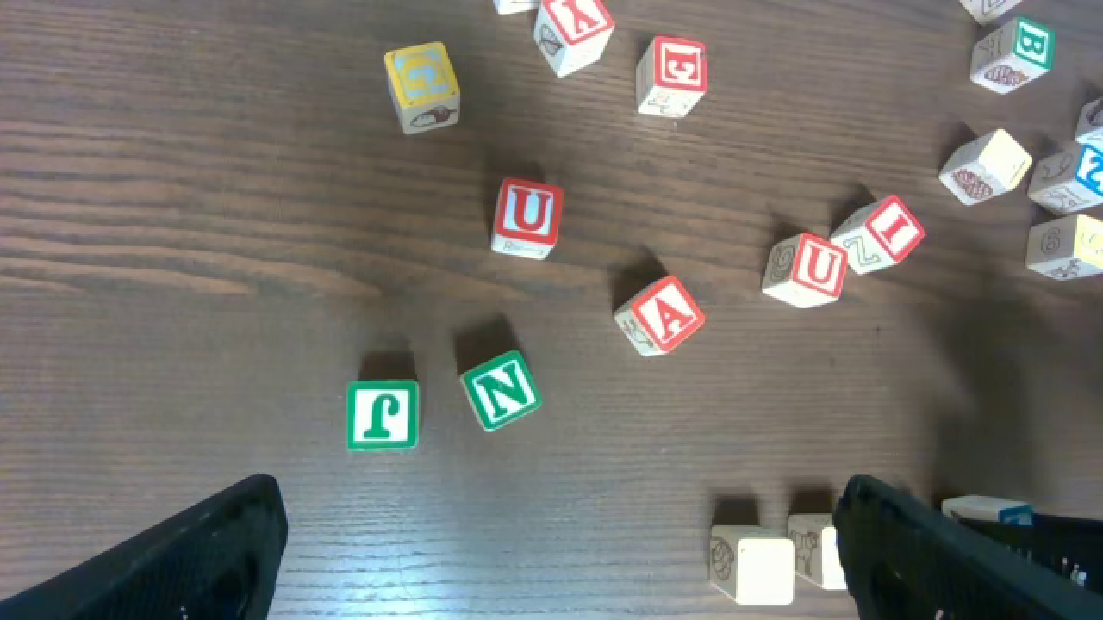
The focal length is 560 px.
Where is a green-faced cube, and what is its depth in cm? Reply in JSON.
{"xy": [381, 398], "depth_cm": 24.9}
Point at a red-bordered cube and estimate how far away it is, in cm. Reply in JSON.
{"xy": [529, 200], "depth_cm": 27.5}
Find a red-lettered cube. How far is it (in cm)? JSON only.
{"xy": [660, 317], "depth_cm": 28.0}
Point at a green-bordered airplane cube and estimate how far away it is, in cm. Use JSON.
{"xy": [1017, 50], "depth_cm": 35.1}
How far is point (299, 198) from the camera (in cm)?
28.5
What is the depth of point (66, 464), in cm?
24.9
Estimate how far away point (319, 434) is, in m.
0.271
